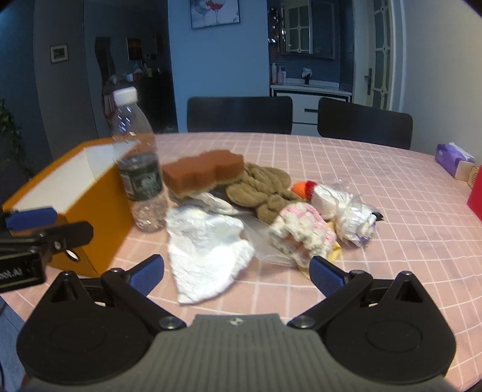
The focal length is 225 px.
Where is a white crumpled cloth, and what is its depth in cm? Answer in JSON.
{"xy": [205, 250], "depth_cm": 29.3}
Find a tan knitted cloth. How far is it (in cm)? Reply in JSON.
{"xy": [262, 193], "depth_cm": 33.9}
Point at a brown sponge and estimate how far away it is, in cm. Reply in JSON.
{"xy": [203, 172], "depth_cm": 29.8}
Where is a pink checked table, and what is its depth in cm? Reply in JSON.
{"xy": [361, 169], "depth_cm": 52.5}
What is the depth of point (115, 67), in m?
2.355
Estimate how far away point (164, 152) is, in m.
0.662
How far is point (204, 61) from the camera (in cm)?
175.4
